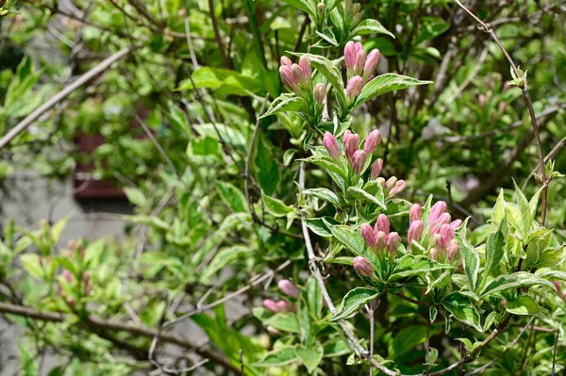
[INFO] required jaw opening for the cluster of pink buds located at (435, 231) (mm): 40
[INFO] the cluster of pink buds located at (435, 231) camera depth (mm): 670
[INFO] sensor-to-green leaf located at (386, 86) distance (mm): 670
